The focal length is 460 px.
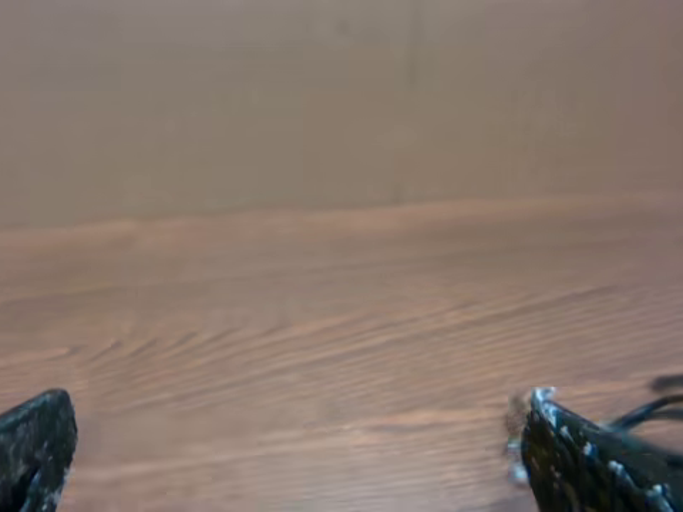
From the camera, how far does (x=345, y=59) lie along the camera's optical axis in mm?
575

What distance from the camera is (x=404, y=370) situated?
0.370 meters

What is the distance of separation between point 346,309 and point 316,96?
0.295m

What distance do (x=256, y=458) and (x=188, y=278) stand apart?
0.235 meters

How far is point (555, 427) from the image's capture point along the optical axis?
0.288 feet

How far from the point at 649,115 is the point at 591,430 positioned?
2.761ft

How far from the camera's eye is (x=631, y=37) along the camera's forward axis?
2.235 ft

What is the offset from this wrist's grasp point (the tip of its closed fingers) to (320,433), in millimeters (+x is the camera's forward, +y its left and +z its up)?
(213, 6, -84)

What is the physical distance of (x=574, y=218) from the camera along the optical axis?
0.675m

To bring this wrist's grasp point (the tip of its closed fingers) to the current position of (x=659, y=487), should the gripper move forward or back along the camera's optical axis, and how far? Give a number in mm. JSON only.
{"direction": "back", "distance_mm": 30}

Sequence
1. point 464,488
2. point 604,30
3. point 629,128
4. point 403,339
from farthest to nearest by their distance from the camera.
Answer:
point 629,128
point 604,30
point 403,339
point 464,488

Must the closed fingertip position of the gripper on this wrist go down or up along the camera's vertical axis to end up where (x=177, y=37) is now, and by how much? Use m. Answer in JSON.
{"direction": "up", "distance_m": 0.282}

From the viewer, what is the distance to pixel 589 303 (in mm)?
477

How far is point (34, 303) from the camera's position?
0.408 metres

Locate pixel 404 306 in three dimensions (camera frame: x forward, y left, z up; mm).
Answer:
(448, -59, -48)

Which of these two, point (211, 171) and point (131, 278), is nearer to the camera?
point (131, 278)

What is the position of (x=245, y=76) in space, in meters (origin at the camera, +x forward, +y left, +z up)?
(0.548, 0.116, 0.217)

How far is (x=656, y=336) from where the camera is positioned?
43.7 centimetres

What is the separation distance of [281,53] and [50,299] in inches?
14.74

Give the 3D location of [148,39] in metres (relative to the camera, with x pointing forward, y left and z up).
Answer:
(0.501, 0.217, 0.244)

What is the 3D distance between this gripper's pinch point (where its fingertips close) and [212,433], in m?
0.234

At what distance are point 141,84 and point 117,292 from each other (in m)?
0.250

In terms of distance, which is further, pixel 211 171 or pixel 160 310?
pixel 211 171

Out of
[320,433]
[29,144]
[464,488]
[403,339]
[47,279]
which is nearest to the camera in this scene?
[464,488]

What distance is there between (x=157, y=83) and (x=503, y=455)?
0.509 metres

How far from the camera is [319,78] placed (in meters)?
0.576
